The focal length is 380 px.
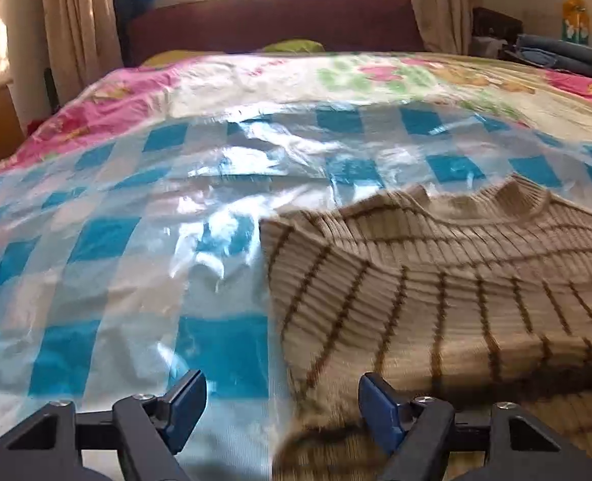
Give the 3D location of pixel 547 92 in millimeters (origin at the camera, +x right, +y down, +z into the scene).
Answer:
(640, -402, 765)

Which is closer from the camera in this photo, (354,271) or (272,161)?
(354,271)

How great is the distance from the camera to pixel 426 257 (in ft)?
0.84

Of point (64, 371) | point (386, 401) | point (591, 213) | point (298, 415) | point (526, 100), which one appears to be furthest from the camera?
point (526, 100)

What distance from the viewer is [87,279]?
25.2 cm

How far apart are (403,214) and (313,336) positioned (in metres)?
0.14

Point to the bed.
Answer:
[124,253]

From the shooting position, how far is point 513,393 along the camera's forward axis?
164 mm

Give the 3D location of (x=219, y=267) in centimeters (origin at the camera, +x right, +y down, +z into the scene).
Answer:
(-5.3, 1.8, 25.9)

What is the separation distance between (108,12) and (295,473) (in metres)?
2.36

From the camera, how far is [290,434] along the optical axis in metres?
0.15

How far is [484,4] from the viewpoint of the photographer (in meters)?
1.73

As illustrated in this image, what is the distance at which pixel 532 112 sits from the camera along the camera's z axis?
618 mm

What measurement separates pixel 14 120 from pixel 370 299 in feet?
4.80

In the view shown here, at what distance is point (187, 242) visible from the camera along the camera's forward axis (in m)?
0.28

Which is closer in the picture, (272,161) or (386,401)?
(386,401)

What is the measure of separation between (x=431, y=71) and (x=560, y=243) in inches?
27.45

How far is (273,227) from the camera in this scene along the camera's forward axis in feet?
0.79
